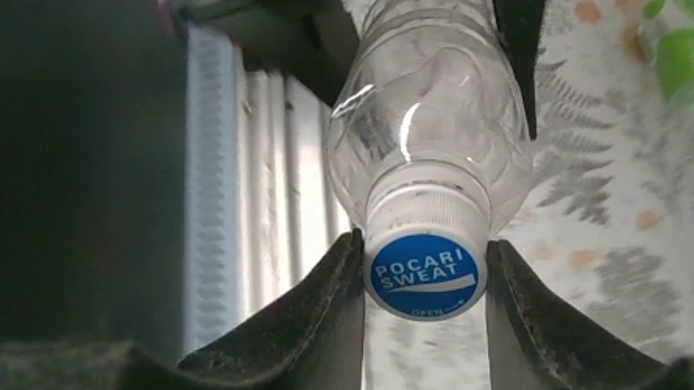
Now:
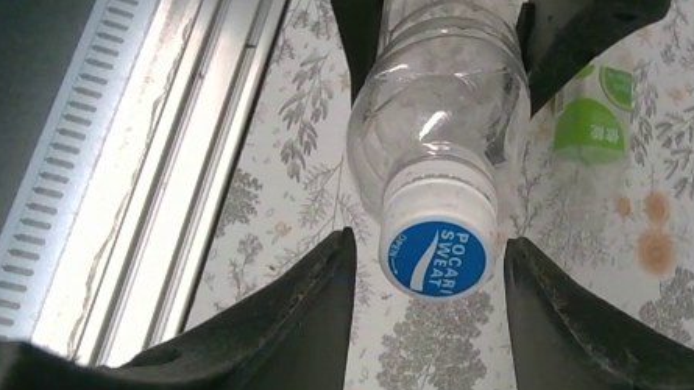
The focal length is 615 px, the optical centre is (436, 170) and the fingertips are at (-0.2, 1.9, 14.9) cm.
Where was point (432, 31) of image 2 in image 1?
[372, 45]
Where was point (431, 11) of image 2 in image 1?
[377, 25]
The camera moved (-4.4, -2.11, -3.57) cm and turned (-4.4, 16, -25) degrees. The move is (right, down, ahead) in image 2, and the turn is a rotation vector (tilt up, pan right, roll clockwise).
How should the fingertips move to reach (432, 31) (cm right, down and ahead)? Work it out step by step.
Match in image 1: (372, 45)
Lens distortion: small
Without the rotation = (372, 45) rotated by (4.4, -16, 25) degrees = (268, -68)
Disparity in x = 268 - 432 = -164 px
Pixels from centre = 268 - 436 = -168 px
Depth = (focal length * move right - pixels from centre * move ahead) / disparity = (615 * (-4.4) - (-168) * (-3.57)) / (-164) = (-2706 - 599.76) / (-164) = -3305.76 / (-164) = 20.2 cm
Right of the camera = (x - centre x) * depth / focal length = (432 - 436) * 20.2 / 615 = -0.1 cm
Down from the camera = (y - centre y) * depth / focal length = (31 - 170) * 20.2 / 615 = -4.6 cm
Offset = (right, down, depth) - fingertips = (-0.1, -4.6, 20.2) - (-0.2, 1.9, 14.9) = (0.1, -6.5, 5.3) cm
Would closing now pinch that exact spot? no
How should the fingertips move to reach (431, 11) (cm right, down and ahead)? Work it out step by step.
Match in image 1: (377, 25)
Lens distortion: small
Without the rotation = (377, 25) rotated by (4.4, -16, 25) degrees = (282, -85)
Disparity in x = 282 - 431 = -149 px
Pixels from centre = 282 - 436 = -154 px
Depth = (focal length * move right - pixels from centre * move ahead) / disparity = (615 * (-4.4) - (-154) * (-3.57)) / (-149) = (-2706 - 549.78) / (-149) = -3255.78 / (-149) = 21.9 cm
Right of the camera = (x - centre x) * depth / focal length = (431 - 436) * 21.9 / 615 = -0.2 cm
Down from the camera = (y - centre y) * depth / focal length = (11 - 170) * 21.9 / 615 = -5.7 cm
Offset = (right, down, depth) - fingertips = (-0.2, -5.7, 21.9) - (-0.2, 1.9, 14.9) = (0.0, -7.6, 7.0) cm
Would closing now pinch that exact spot? no
